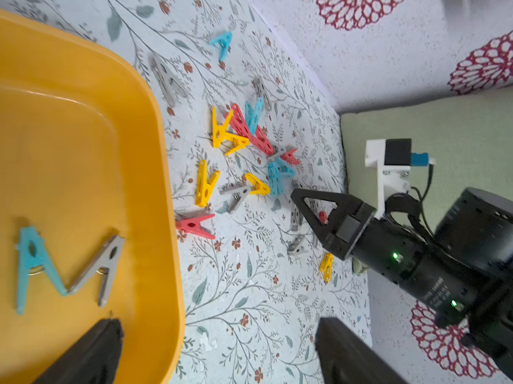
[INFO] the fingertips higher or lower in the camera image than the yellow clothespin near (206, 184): lower
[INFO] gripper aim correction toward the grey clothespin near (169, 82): 2.7 in left / 2.4 in up
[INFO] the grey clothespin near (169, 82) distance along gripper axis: 10.7 in
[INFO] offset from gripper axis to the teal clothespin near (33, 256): 5.4 in left / 1.3 in down
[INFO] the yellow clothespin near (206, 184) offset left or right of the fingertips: 0.9 in left
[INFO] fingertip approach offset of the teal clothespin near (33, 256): 3.1 in
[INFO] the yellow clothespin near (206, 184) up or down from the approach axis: down
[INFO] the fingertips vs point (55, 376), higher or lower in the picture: higher
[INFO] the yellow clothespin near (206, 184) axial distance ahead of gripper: 8.7 in
